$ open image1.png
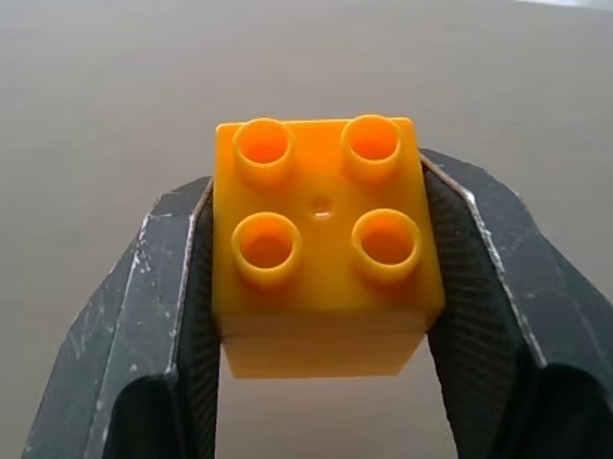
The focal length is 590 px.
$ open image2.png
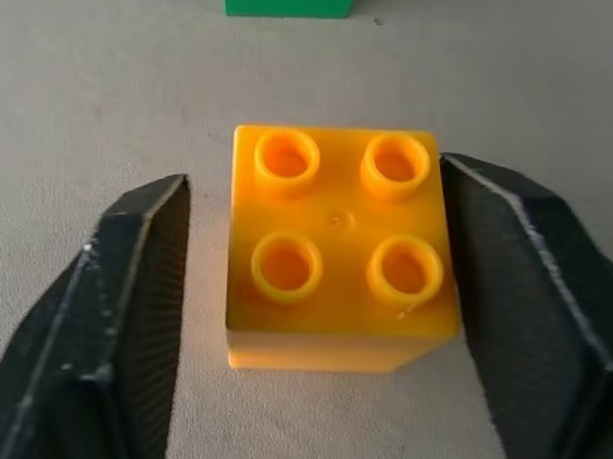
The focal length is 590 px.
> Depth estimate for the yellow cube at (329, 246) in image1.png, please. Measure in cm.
Approx. 8.2 centimeters.
